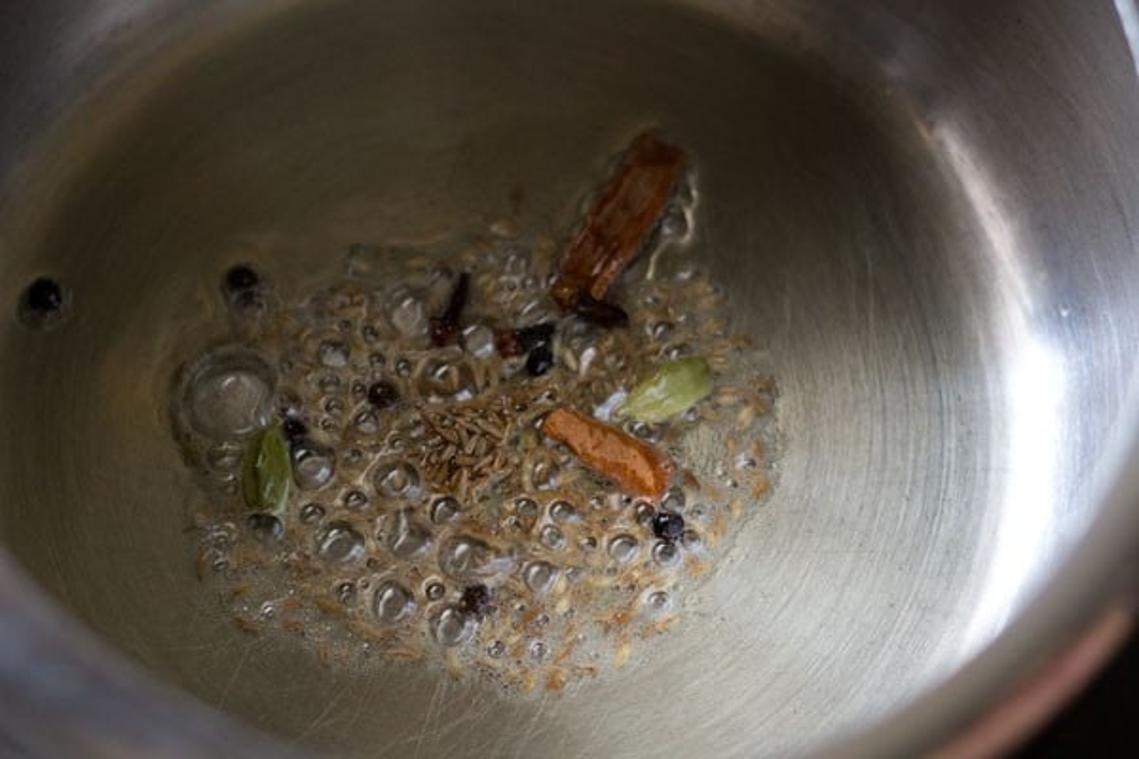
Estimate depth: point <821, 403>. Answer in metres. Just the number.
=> 0.340
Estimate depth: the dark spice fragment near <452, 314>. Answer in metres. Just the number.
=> 0.343
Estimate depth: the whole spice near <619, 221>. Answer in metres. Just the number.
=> 0.347
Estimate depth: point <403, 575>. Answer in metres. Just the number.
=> 0.326
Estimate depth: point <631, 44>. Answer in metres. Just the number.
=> 0.360
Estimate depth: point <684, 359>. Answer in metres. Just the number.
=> 0.340
